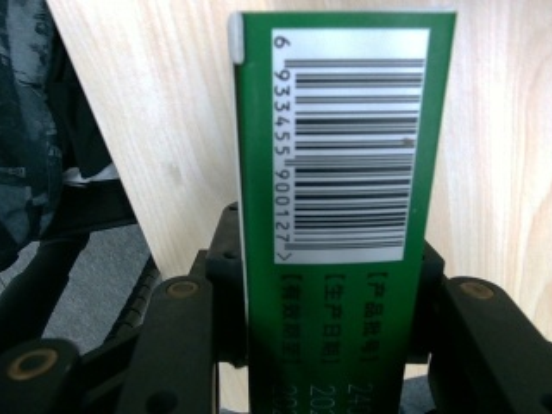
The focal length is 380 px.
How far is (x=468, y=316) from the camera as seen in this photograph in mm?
68

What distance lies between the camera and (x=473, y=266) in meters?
0.247

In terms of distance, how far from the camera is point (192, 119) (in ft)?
0.682

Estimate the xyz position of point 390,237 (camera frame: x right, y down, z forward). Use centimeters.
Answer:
(2.0, 0.5, 6.6)

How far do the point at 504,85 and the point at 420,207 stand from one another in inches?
7.39

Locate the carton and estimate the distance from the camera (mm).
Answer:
(337, 214), 64 mm

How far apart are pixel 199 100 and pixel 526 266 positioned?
0.235 meters

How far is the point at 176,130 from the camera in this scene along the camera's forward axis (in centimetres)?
20.9

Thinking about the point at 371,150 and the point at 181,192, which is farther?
the point at 181,192

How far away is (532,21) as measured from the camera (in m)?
0.195

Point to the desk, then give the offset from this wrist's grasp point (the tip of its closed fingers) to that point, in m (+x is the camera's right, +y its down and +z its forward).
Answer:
[532, 156], offset (0.144, -0.037, 0.109)

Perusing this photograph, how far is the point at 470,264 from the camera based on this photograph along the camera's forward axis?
0.246 m

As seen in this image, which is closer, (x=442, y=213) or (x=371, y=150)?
(x=371, y=150)

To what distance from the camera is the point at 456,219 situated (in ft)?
0.769

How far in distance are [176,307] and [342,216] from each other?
3.5 cm

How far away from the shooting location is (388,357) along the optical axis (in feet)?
0.247

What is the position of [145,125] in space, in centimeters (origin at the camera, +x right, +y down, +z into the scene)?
(-7.2, -4.6, 20.8)

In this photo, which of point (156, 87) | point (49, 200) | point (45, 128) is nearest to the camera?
point (156, 87)

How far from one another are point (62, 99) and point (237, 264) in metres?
0.219
